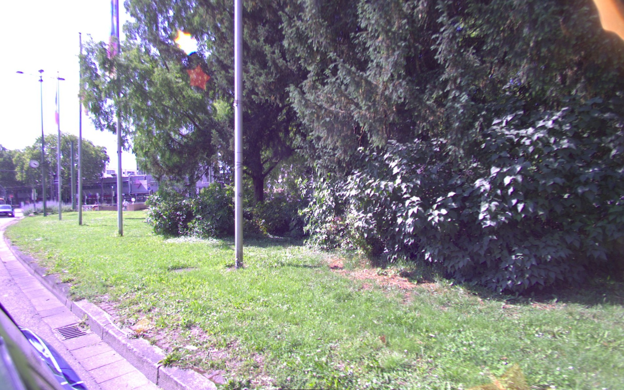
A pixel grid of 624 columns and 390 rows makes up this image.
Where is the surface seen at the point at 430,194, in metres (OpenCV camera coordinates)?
(1.65, 0.01, 4.33)

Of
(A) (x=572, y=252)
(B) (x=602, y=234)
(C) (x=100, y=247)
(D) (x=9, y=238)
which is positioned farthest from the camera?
(D) (x=9, y=238)

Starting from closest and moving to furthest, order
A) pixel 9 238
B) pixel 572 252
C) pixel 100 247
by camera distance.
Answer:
pixel 572 252
pixel 100 247
pixel 9 238

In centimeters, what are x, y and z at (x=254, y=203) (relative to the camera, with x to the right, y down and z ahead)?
(-264, 45, 1618)

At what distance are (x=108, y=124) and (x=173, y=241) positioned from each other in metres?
7.07

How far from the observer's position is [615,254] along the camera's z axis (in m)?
3.50

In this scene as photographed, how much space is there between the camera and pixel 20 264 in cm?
803

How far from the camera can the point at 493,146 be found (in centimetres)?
408

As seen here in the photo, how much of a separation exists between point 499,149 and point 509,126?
0.88 meters

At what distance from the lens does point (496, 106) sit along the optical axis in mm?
4076

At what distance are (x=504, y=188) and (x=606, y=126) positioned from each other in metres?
1.45

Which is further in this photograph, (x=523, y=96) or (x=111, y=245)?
(x=111, y=245)

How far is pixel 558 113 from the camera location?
3.67 meters

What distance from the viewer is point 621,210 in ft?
12.6

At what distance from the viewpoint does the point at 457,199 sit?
158 inches

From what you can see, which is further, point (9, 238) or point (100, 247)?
point (9, 238)

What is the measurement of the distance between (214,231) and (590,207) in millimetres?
9246

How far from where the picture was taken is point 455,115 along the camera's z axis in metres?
4.34

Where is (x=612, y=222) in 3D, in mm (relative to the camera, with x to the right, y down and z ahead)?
(3552, 325, 3768)

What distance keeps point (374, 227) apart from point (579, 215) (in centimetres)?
240

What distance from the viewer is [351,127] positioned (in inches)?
190

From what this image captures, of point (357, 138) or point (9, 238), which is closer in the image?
point (357, 138)

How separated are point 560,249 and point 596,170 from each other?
3.42ft
